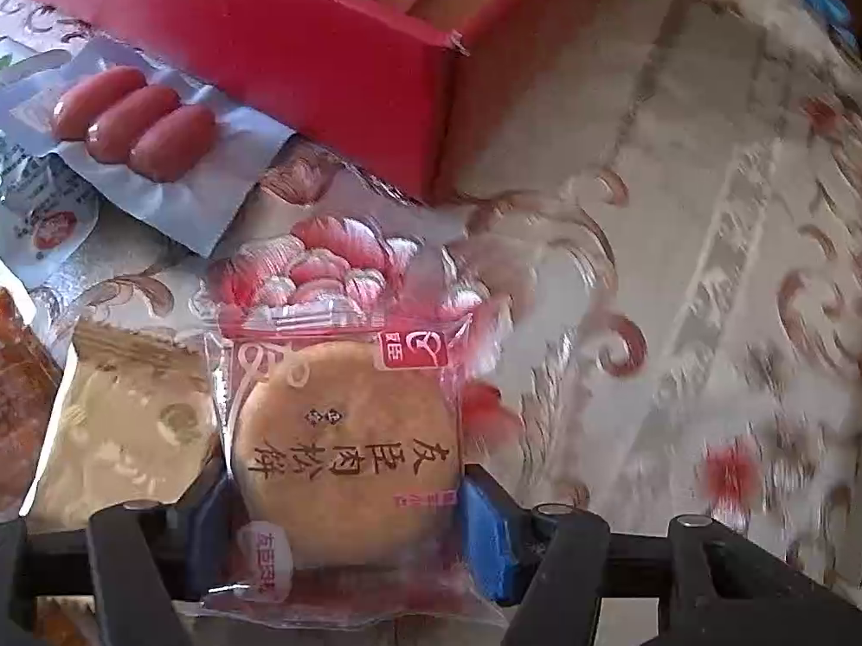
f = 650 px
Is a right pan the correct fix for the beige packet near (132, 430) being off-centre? no
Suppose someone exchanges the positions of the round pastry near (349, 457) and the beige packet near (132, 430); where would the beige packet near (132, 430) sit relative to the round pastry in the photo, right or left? right
